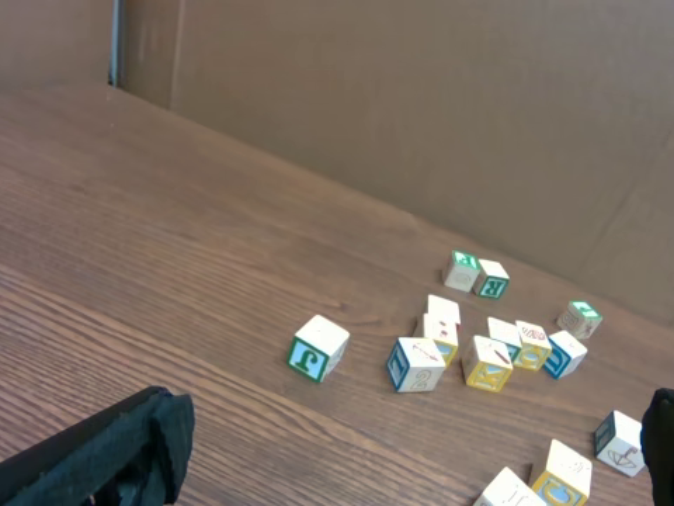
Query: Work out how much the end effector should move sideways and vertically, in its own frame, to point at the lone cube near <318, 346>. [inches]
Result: left: 2.2in, then down: 4.7in
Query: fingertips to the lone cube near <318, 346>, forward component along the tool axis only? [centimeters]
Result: 17.7cm
